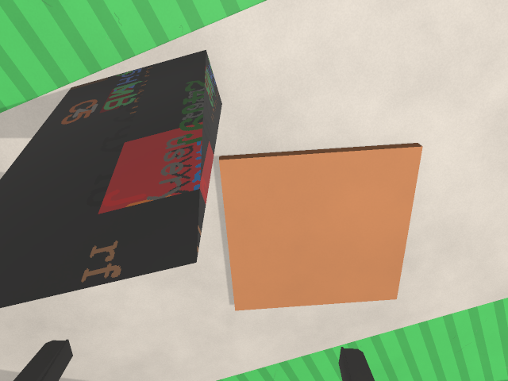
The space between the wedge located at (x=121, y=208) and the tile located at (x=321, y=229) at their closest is 1 inch.
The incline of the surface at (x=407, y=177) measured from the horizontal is 0°.
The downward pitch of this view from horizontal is 63°.
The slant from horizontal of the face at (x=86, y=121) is 78°.
